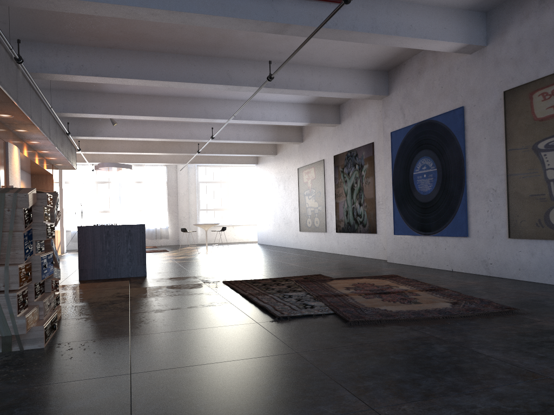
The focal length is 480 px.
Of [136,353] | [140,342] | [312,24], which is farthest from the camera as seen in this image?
[312,24]

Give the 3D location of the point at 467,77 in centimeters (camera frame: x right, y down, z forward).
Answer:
(270, -224, 763)

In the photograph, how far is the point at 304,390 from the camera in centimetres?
260

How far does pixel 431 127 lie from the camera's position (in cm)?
854

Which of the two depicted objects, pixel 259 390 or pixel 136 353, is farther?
pixel 136 353

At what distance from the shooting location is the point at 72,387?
2.77 metres

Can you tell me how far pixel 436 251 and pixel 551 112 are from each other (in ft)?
10.4

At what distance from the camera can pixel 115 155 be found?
19.0 meters

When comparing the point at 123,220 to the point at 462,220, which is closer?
the point at 462,220

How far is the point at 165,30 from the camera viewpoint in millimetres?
7477

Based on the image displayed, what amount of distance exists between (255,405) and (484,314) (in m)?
2.84

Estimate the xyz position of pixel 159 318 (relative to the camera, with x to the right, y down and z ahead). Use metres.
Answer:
(-1.38, 1.00, 4.78)

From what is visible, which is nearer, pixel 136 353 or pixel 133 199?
pixel 136 353

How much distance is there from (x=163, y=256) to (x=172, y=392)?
12.0 metres

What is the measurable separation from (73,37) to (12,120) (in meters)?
1.68

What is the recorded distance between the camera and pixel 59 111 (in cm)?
1048

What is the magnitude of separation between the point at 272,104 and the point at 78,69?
16.8 feet

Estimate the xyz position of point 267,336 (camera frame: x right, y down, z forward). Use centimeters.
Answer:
(-24, 96, 386)

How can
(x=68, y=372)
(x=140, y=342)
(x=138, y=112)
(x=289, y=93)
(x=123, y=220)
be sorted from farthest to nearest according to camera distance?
(x=123, y=220) → (x=138, y=112) → (x=289, y=93) → (x=140, y=342) → (x=68, y=372)

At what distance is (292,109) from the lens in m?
12.3

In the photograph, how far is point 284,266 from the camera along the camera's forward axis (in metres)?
9.84

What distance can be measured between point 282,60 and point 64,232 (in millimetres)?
13126

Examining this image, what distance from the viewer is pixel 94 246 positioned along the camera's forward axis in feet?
28.0
